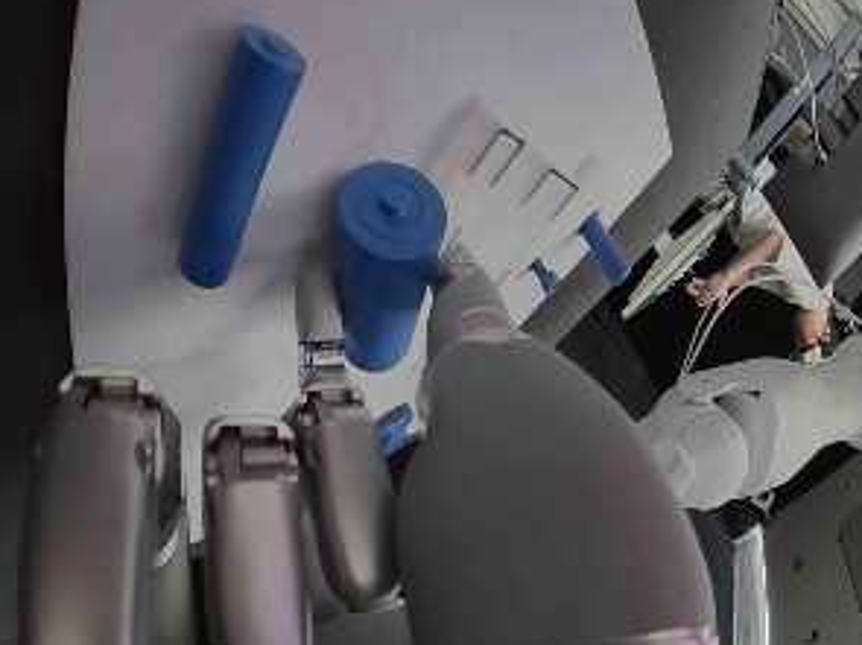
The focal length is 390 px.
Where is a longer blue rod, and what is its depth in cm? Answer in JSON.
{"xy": [241, 156], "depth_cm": 6.7}
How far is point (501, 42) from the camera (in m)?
0.101
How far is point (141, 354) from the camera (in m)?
0.108
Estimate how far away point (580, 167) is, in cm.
19.6
